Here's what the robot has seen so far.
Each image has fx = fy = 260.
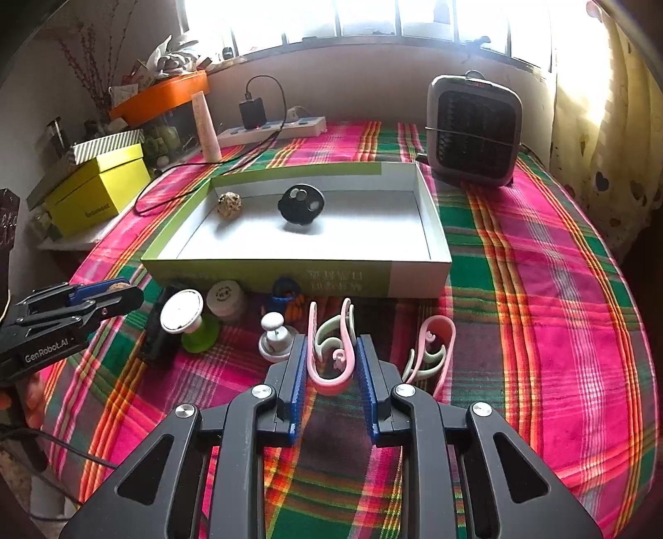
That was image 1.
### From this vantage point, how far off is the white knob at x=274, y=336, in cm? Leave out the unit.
14.2

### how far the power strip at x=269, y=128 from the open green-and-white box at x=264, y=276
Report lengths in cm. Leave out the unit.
41.9

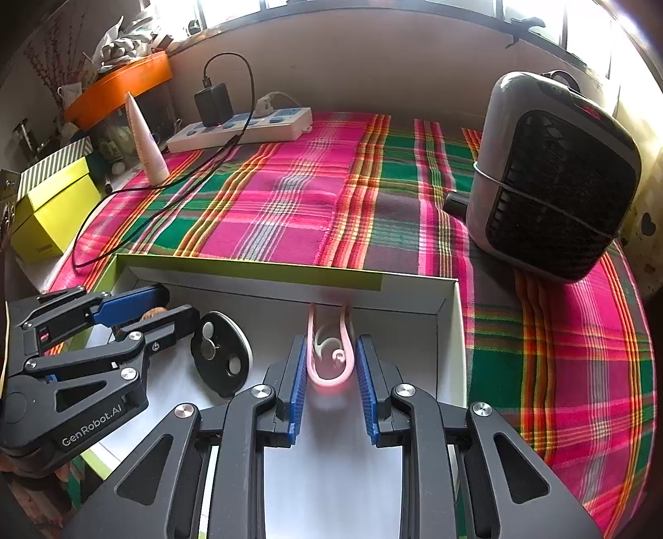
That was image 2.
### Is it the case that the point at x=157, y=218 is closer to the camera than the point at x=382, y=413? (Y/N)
N

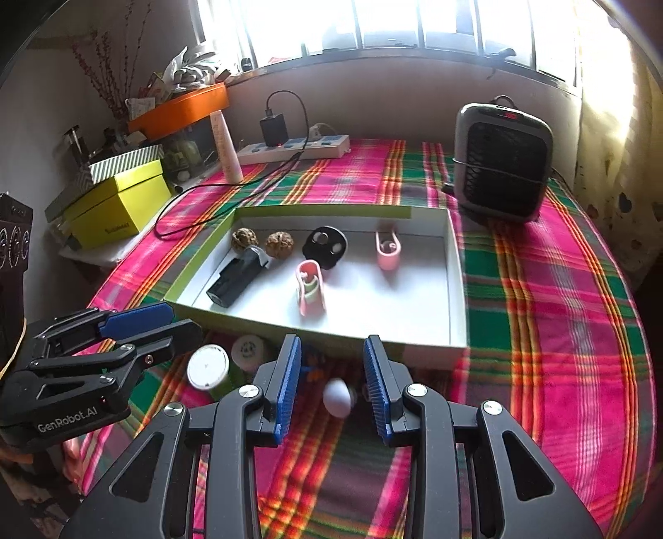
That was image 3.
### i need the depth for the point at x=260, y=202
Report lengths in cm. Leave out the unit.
35.5

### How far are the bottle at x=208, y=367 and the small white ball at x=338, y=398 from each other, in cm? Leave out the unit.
8.8

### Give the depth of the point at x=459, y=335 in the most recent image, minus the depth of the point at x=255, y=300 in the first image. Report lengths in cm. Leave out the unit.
-3.4

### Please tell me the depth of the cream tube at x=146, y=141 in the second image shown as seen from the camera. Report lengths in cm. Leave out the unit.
23.3

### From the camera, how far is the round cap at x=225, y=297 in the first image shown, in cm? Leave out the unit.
16.6

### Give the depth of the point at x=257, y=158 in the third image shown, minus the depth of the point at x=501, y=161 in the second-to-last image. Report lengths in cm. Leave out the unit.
37.8

